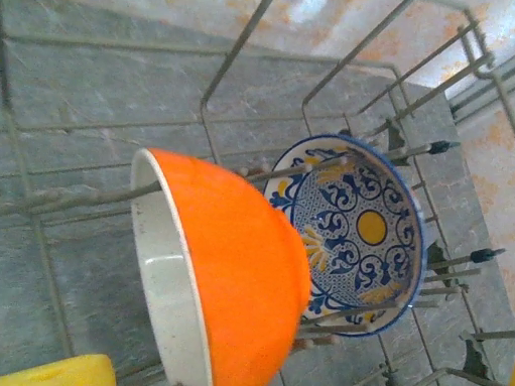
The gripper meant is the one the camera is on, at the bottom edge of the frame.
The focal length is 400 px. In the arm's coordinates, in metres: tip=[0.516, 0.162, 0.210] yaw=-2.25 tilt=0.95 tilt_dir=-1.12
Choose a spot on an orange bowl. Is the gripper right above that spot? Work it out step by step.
Orange bowl: pixel (224, 263)
Where the gripper would land: (243, 374)
Error right in the image ≈ -0.014 m
Error up in the image ≈ 0.034 m
Image right, in the arm's axes = (cos(yaw), sin(yaw)) = (cos(-2.25), sin(-2.25)) = (-0.628, -0.778)
Image up, in the arm's axes = (-sin(yaw), cos(yaw)) = (0.778, -0.628)
Move = error right · image right + error up · image up = -0.014 · (-0.628, -0.778) + 0.034 · (0.778, -0.628) = (0.035, -0.010) m
Target = tip + move = (0.516, 0.162) + (0.035, -0.010) = (0.551, 0.152) m
Length of the move = √(0.035² + (-0.010)²) = 0.036 m
Lined up (within 0.02 m)? 0.036 ≥ 0.02, so no
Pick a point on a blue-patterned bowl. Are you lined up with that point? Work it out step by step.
Blue-patterned bowl: pixel (354, 211)
Where the gripper would land: (243, 374)
Error right in the image ≈ 0.102 m
Error up in the image ≈ 0.108 m
Image right, in the arm's axes = (cos(yaw), sin(yaw)) = (cos(-2.25), sin(-2.25)) = (-0.628, -0.778)
Image up, in the arm's axes = (-sin(yaw), cos(yaw)) = (0.778, -0.628)
Move = error right · image right + error up · image up = 0.102 · (-0.628, -0.778) + 0.108 · (0.778, -0.628) = (0.020, -0.147) m
Target = tip + move = (0.516, 0.162) + (0.020, -0.147) = (0.536, 0.015) m
Length of the move = √(0.020² + (-0.147)²) = 0.148 m
Lined up (within 0.02 m)? 0.148 ≥ 0.02, so no
